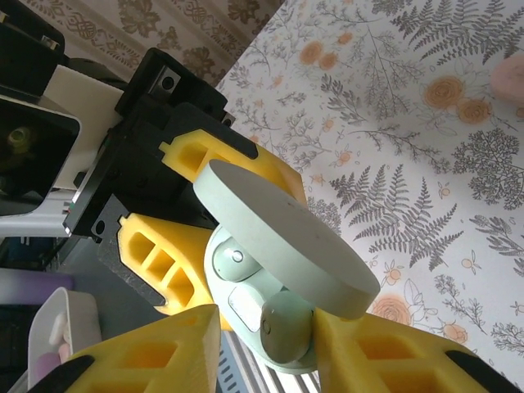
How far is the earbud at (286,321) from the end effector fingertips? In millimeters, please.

About 5 mm.

